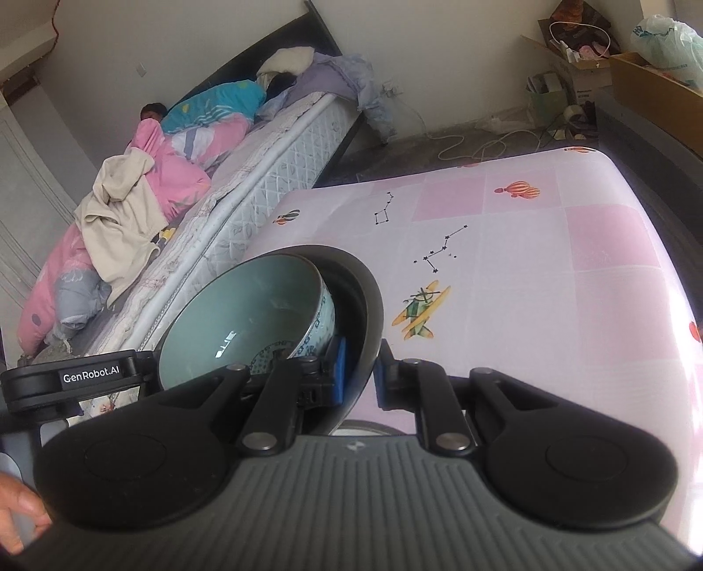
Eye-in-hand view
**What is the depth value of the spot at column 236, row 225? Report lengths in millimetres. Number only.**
871

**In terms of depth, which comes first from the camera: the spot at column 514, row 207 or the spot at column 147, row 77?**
spot at column 514, row 207

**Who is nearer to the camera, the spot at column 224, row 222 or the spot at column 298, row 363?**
spot at column 298, row 363

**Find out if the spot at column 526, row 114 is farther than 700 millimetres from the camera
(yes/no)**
Yes.

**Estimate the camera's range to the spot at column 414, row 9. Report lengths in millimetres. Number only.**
1219

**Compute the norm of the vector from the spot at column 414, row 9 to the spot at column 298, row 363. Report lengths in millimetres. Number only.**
1739

